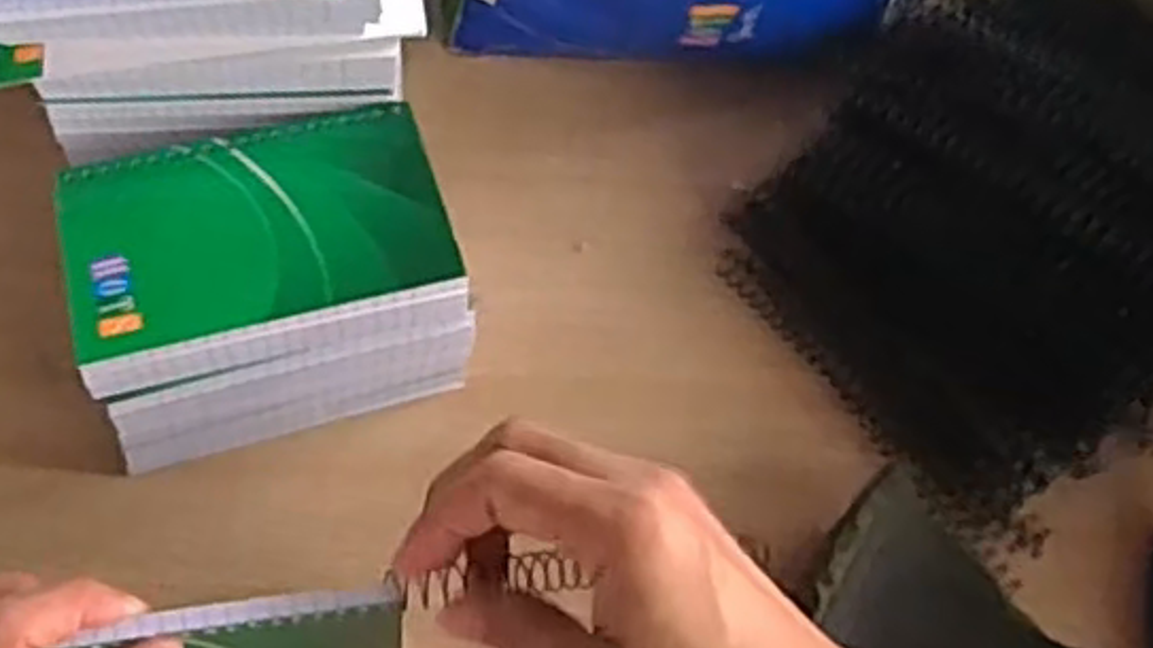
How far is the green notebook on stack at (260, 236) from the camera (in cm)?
43.1
